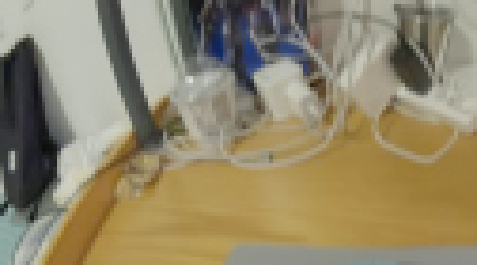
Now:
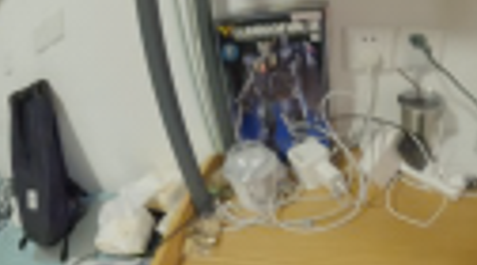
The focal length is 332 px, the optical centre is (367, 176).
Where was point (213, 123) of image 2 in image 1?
[180, 53]
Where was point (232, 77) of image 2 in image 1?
out of view
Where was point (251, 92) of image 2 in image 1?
[214, 6]
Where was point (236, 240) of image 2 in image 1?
[176, 179]
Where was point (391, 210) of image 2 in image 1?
[380, 141]
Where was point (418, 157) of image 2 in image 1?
[419, 74]
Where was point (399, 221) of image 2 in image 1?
[390, 156]
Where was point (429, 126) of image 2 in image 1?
[434, 36]
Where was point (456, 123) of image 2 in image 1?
[471, 50]
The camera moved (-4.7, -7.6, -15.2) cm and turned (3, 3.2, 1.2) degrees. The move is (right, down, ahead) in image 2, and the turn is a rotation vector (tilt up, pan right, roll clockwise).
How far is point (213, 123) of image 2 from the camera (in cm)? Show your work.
Same point in image 1: (180, 53)
Lens distortion: too large to triangulate
Estimated depth ≈ 65.3 cm
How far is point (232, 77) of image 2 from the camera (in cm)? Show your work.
Same point in image 1: out of view, so can't triangulate
Estimated depth ≈ 53.5 cm
